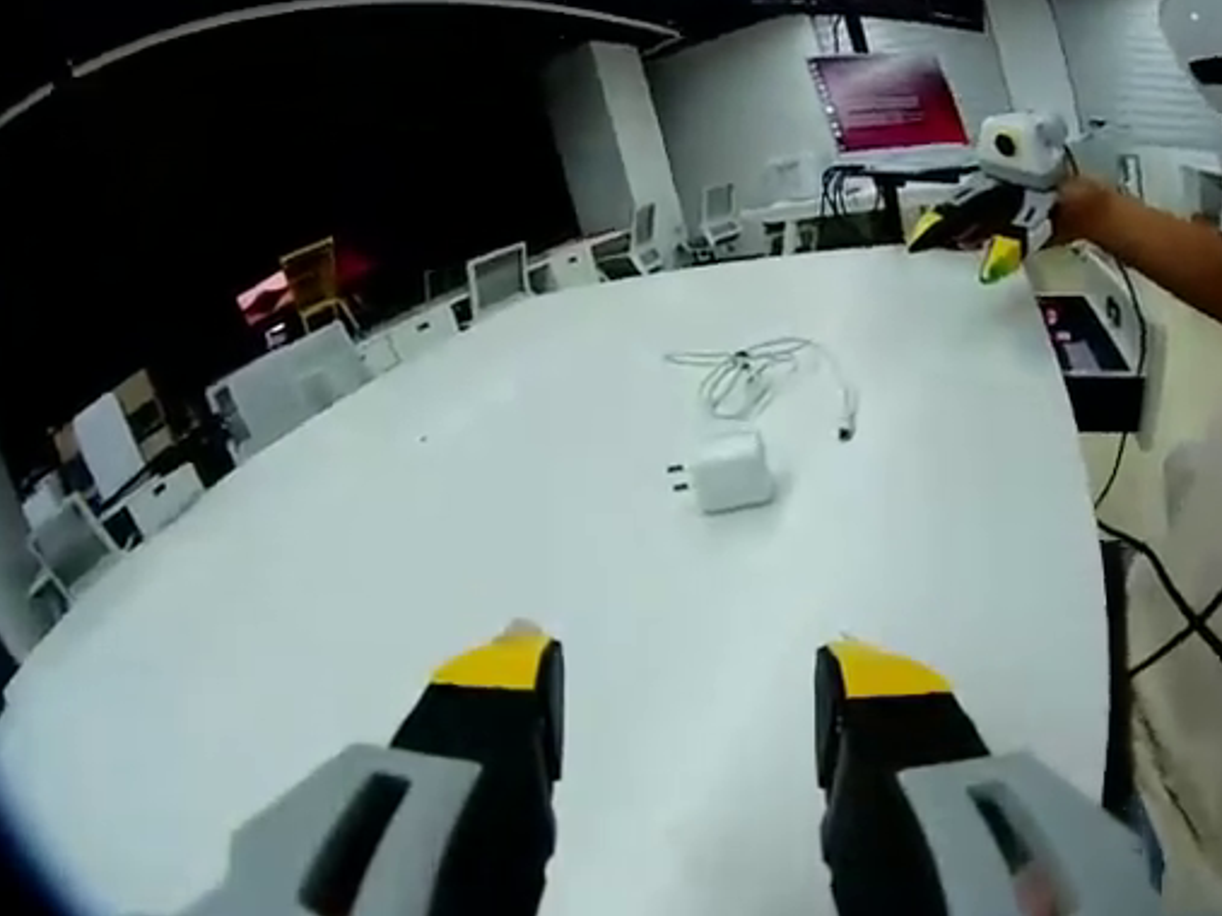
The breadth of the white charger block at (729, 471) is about 4 centimetres.
